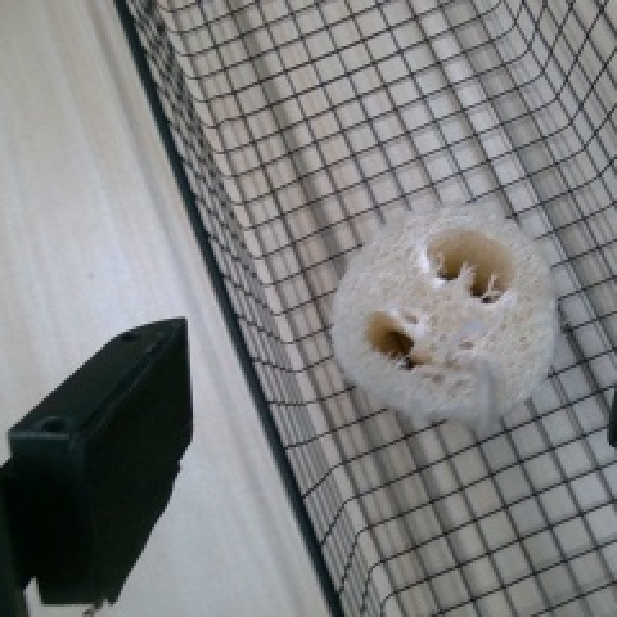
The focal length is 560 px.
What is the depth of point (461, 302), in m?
0.147
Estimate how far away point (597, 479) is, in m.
0.212
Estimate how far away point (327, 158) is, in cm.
24.5
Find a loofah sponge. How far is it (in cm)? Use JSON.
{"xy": [443, 309], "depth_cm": 14.8}
